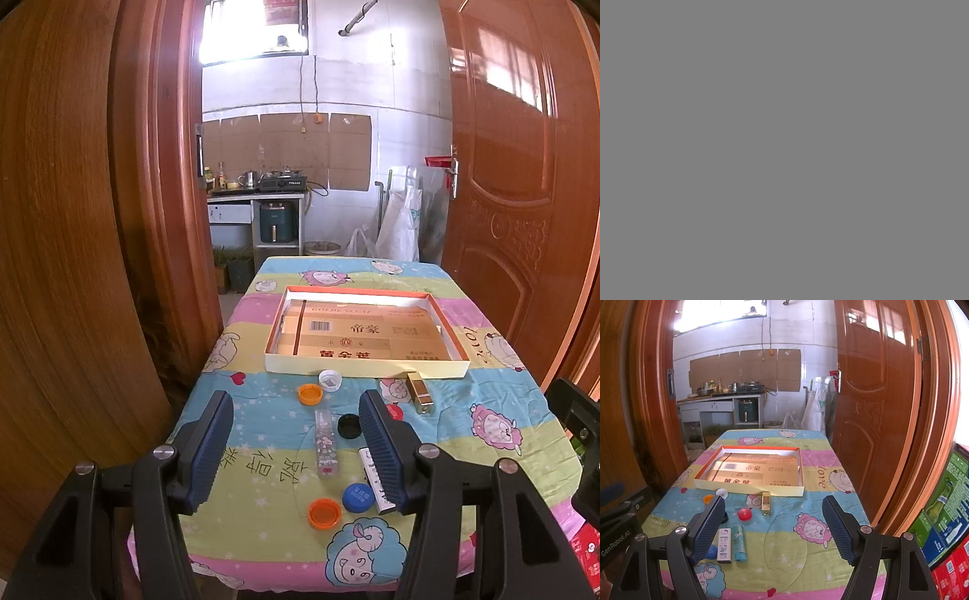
Farther one, the shallow box at (749, 486) or the cloth at (813, 549)?

the shallow box

How far apart are the cloth at (813, 549) and the shallow box at (749, 486) in real space, point to point?

about 21.3 centimetres

Is it point (710, 376) or the wooden door at (875, 408) that's closer to the camera?

the wooden door at (875, 408)

